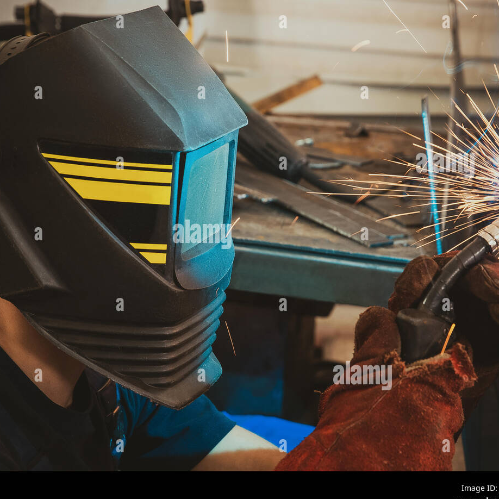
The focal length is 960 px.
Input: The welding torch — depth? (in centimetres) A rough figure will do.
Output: 83 cm
